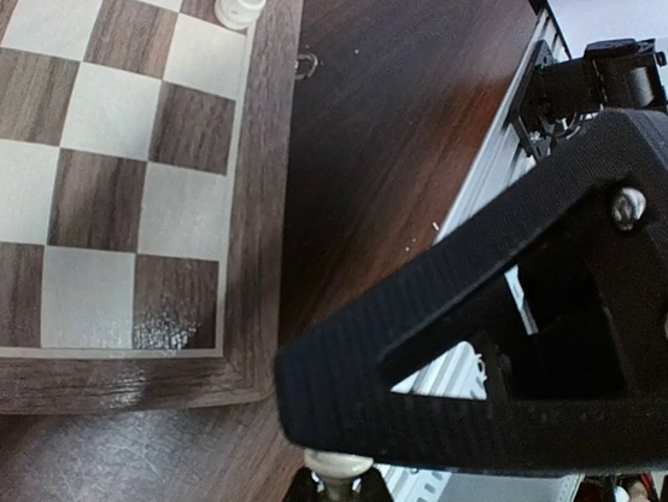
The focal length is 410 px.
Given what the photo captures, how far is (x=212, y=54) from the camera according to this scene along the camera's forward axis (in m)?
0.139

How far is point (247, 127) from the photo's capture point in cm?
14.8

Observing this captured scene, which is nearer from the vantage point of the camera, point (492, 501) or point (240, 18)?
point (240, 18)

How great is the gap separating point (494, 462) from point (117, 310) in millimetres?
113

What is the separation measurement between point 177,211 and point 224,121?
0.127 ft

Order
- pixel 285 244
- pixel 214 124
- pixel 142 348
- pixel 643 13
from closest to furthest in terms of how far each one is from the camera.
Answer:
pixel 142 348
pixel 214 124
pixel 285 244
pixel 643 13

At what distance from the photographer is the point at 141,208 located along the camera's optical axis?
121mm

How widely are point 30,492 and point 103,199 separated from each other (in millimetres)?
114

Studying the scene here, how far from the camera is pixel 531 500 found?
1.198ft

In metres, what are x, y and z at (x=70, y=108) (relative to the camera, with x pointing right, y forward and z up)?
(-0.083, 0.105, 0.047)

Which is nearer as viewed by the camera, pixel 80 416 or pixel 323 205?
pixel 80 416

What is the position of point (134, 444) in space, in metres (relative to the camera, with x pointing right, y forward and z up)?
(-0.079, 0.134, -0.075)

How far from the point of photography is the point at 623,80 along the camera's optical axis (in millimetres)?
289

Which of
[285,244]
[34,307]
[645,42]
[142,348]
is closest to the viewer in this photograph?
[34,307]

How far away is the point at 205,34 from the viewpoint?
137 millimetres

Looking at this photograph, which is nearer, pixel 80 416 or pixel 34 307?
pixel 34 307

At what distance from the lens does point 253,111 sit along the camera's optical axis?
150mm

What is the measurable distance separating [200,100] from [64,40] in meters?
0.055

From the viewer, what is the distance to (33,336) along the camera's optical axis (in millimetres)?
96

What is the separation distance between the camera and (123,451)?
13.1 cm

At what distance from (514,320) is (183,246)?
0.355 ft

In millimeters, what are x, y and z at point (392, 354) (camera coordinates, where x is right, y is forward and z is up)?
(9, 57, -15)

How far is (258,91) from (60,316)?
0.109 m
